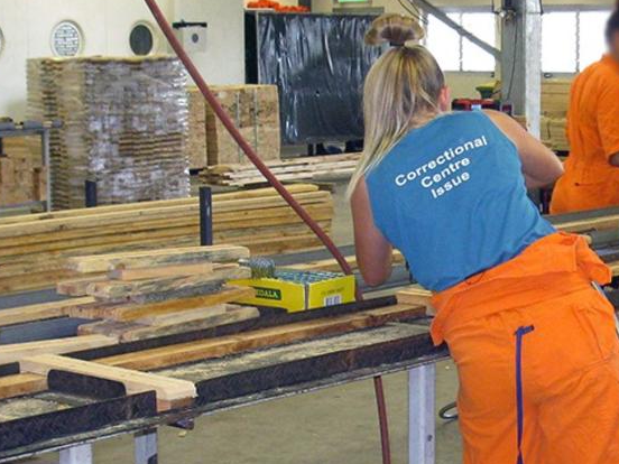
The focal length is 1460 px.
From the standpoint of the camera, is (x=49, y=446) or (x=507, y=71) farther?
(x=507, y=71)

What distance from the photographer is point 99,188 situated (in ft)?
44.0

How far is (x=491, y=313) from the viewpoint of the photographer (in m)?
3.52

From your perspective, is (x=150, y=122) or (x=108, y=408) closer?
(x=108, y=408)

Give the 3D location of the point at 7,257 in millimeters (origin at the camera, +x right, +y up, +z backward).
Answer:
(-1614, -140, -8081)

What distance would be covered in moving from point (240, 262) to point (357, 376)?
2.25ft

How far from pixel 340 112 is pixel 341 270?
14.7m

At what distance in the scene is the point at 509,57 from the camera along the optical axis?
40.3ft

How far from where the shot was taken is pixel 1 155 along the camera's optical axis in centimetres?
1415

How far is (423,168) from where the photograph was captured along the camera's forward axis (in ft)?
11.8

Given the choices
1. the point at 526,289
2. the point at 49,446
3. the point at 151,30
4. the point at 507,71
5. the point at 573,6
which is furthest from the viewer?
the point at 573,6

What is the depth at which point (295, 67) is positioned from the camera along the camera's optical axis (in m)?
18.8

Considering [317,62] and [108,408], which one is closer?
[108,408]

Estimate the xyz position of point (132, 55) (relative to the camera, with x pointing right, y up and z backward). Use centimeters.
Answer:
(-186, 187, -1590)

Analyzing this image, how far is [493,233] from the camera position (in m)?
3.54

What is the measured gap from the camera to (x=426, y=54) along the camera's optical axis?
3753 mm

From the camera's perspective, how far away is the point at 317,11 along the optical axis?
26744 mm

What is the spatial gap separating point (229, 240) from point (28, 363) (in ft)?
18.0

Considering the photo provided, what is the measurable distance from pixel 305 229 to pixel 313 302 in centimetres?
557

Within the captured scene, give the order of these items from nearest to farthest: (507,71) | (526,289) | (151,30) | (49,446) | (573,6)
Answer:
(49,446) < (526,289) < (507,71) < (151,30) < (573,6)

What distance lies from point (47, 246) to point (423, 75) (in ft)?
16.1

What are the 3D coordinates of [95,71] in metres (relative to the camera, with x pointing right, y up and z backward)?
(-1.87, 1.42, -13.29)

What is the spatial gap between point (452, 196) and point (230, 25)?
14.0m
